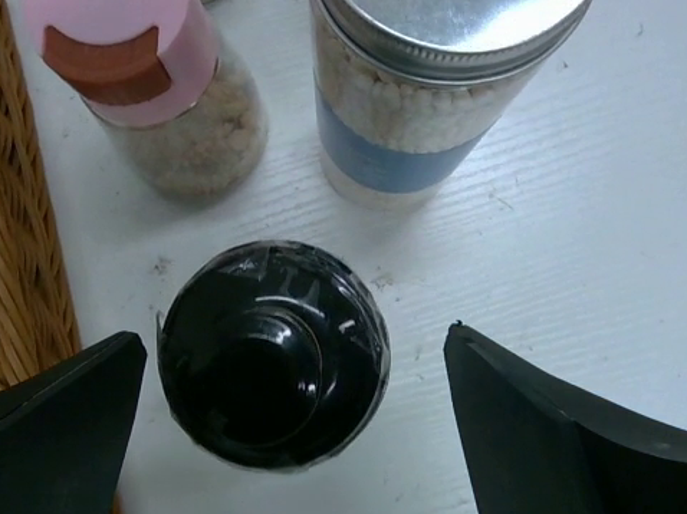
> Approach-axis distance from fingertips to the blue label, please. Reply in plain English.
5.6 centimetres more.
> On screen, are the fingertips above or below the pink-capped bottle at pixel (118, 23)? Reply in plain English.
In the frame, the fingertips are below the pink-capped bottle at pixel (118, 23).
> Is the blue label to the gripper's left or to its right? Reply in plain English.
Should be right.
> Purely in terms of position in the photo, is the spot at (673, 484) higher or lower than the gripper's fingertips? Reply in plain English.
The spot at (673, 484) is lower in the photo.
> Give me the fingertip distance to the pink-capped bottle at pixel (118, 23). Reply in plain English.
It's 9.5 centimetres.
